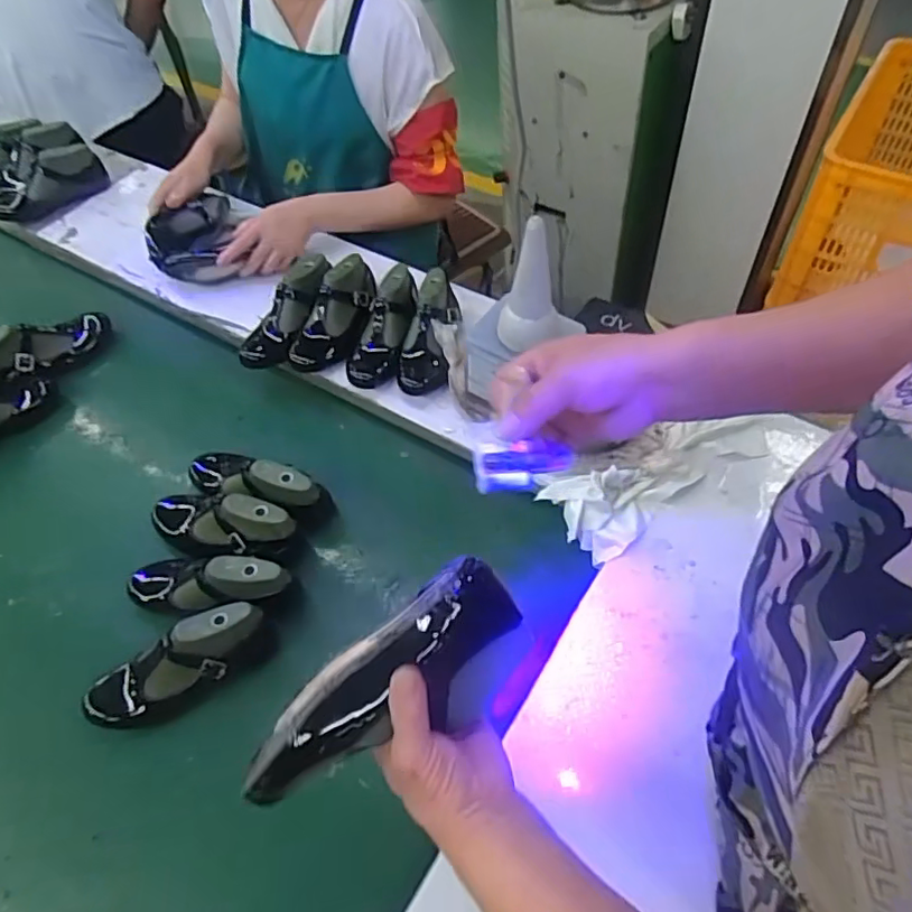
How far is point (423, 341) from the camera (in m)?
0.84
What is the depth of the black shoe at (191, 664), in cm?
66.5
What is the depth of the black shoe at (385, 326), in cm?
88.0
